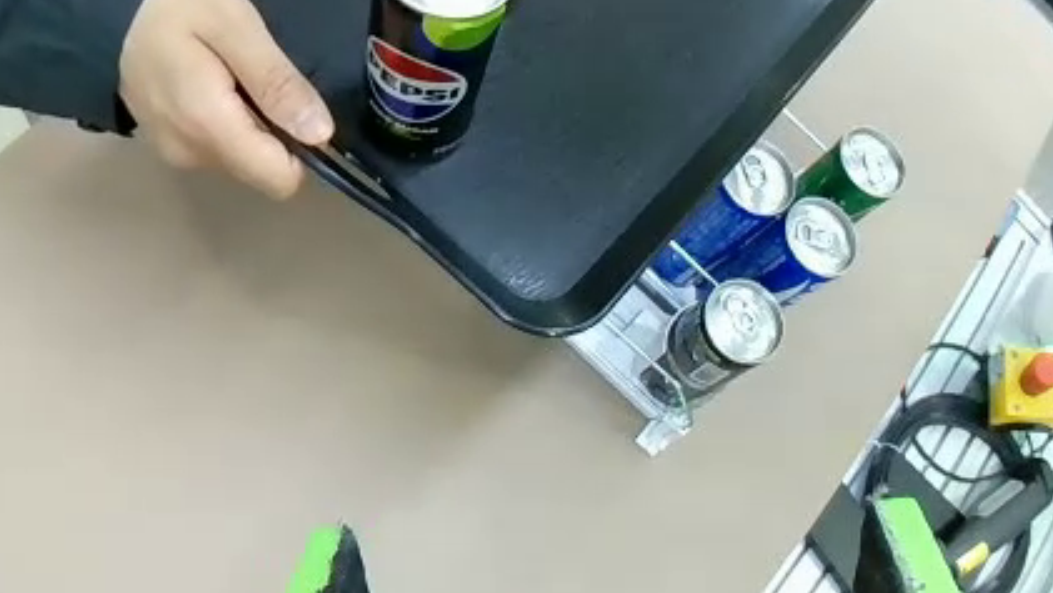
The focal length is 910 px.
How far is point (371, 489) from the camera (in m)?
0.556
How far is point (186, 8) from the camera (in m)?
0.348
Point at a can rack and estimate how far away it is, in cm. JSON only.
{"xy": [626, 346], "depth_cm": 62.4}
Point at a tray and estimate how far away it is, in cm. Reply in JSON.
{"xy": [681, 3], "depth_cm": 49.0}
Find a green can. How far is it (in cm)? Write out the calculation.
Pixel: (859, 173)
Endpoints: (829, 152), (880, 203)
Size in the image = sqrt((880 - 829)^2 + (203 - 152)^2) = 72 px
Real size ≈ 4.7 cm
Distance = focal length * real size / size in the image = 910 * 4.7 / 72 = 59.4 cm
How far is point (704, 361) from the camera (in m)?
0.528
